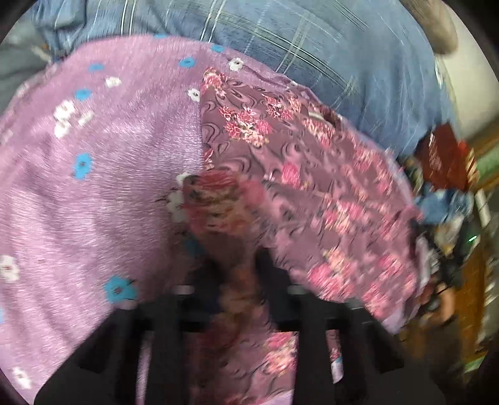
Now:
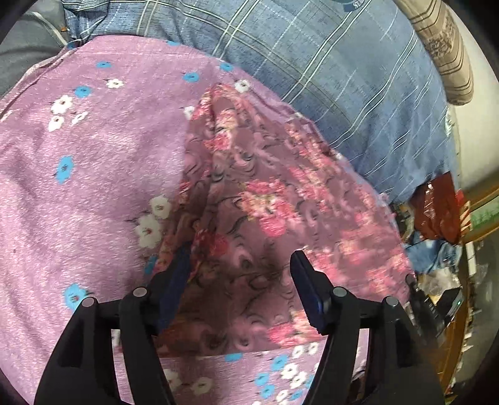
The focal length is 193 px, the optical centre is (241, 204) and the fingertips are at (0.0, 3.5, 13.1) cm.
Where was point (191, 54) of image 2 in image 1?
[181, 42]
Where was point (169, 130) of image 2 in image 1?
[179, 112]
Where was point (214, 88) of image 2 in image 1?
[211, 69]
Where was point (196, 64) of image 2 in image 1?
[189, 50]
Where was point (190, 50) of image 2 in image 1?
[179, 39]
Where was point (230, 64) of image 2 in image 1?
[220, 46]
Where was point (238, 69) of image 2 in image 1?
[229, 49]
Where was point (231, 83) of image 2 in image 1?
[225, 63]
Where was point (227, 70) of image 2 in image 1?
[219, 51]
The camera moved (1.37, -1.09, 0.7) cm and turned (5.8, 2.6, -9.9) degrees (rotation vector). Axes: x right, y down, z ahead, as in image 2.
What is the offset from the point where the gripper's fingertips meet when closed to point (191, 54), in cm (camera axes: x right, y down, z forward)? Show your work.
Same point in image 1: (181, 42)
Lens distortion: too large to triangulate
Depth by eye ≈ 19.6 cm
Right of the camera ≈ -6.8 cm
Down from the camera ≈ -20.6 cm
From the fingertips = (right, down, depth) - fingertips = (-6.8, -20.6, 19.6) - (0.0, 3.5, 13.1) = (-6.8, -24.1, 6.5) cm
Between the fingers? no
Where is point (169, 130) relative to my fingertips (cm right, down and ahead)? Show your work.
Same point in image 1: (179, 112)
Lens distortion: too large to triangulate
Depth by eye ≈ 15.1 cm
Right of the camera ≈ -6.3 cm
Down from the camera ≈ -6.5 cm
From the fingertips = (right, down, depth) - fingertips = (-6.3, -6.5, 15.1) - (0.0, 3.5, 13.1) = (-6.3, -10.0, 2.0) cm
Between the fingers? no
